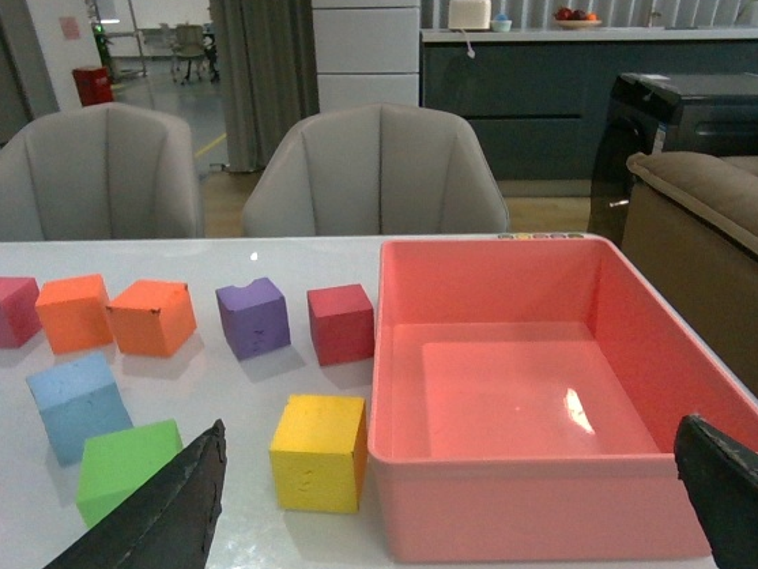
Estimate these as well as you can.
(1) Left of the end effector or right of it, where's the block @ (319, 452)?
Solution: left
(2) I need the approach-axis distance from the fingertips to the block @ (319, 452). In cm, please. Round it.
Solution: 20 cm
